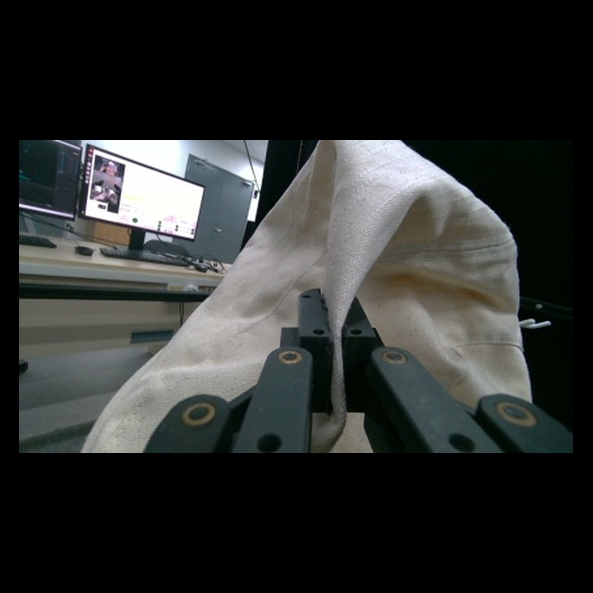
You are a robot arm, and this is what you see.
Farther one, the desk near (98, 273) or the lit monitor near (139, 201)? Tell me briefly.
I think the lit monitor.
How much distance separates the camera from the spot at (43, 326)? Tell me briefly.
Its depth is about 1.122 metres.
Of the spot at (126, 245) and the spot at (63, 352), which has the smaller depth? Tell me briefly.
The spot at (63, 352), I think.
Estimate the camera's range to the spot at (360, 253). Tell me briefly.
About 0.095 metres.
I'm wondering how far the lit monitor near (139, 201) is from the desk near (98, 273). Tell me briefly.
About 0.607 metres, straight-line.
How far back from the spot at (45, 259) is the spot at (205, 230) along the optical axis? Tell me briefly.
About 3.804 metres further away.
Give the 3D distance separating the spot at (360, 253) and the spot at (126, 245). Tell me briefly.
My estimate is 2.011 metres.
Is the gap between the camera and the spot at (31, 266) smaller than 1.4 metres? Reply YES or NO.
YES
